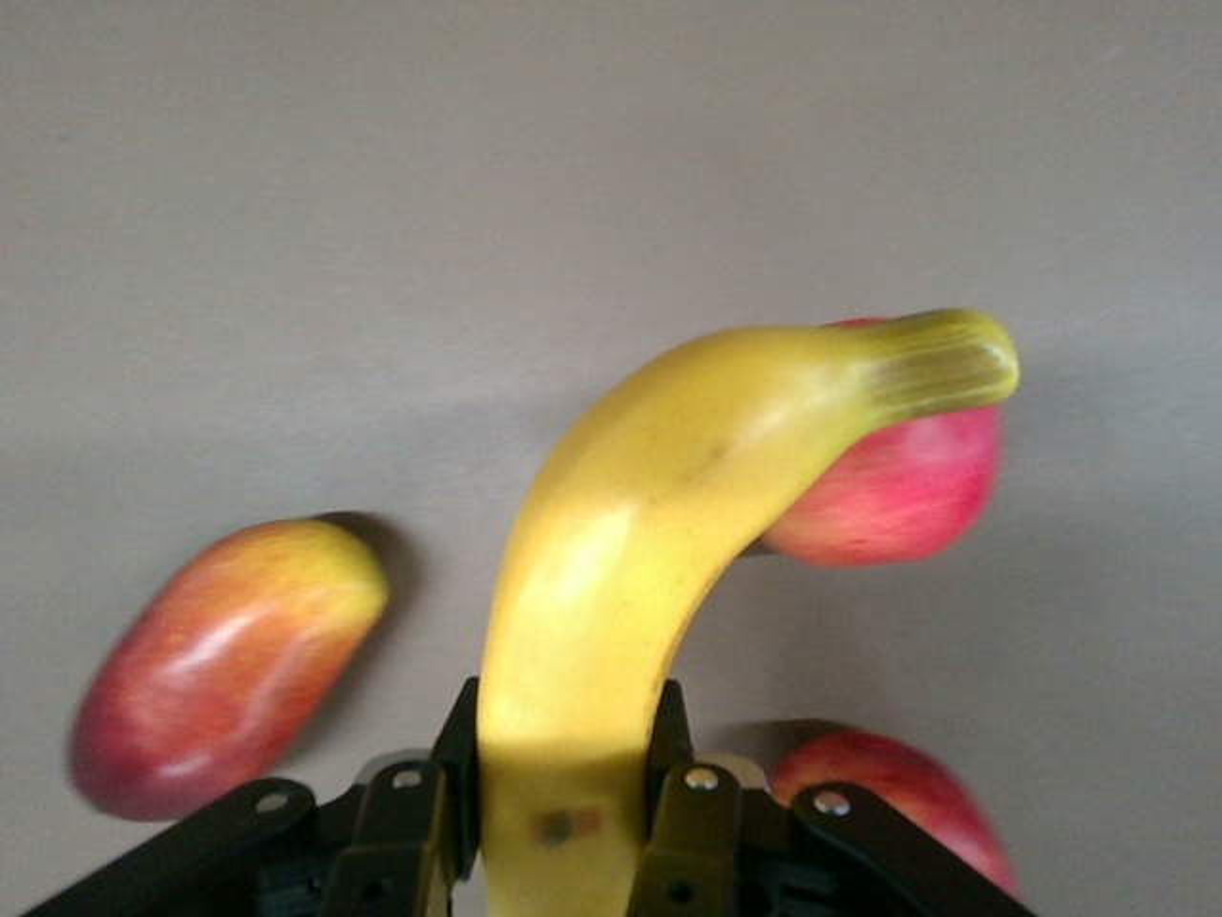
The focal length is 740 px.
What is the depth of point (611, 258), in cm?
26.2
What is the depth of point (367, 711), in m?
0.27
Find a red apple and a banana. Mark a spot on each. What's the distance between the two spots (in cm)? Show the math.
Red apple: pixel (909, 488), depth ~ 19.5 cm
Banana: pixel (701, 447), depth ~ 12.3 cm
Difference across the image ~ 6.4 cm
Depth difference = 19.5 - 12.3 = 7.2 cm
Straight-line distance = sqrt(difference across the image**2 + depth difference**2) = sqrt(6.4**2 + 7.2**2) = 9.6 cm
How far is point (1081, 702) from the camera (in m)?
0.26
